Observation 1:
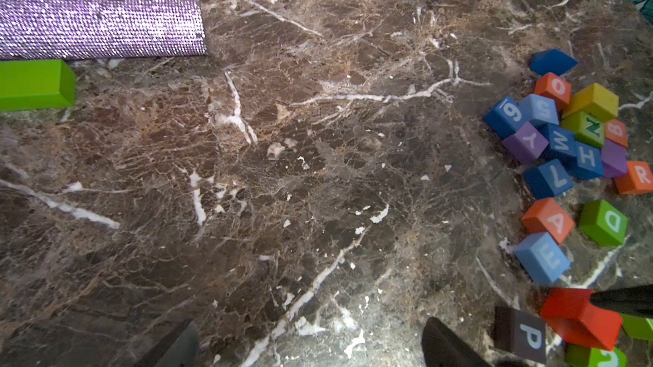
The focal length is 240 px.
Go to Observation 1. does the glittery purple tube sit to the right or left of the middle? left
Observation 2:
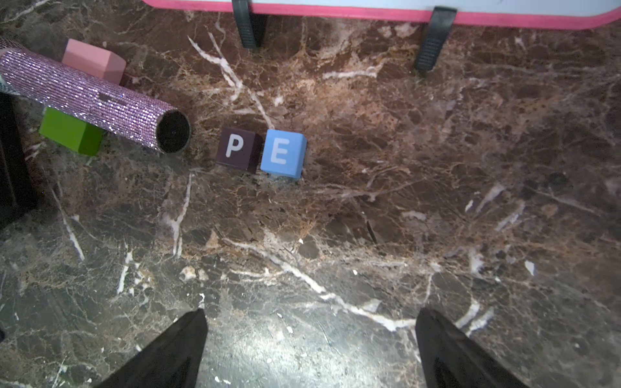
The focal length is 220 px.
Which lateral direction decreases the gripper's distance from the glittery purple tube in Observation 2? left
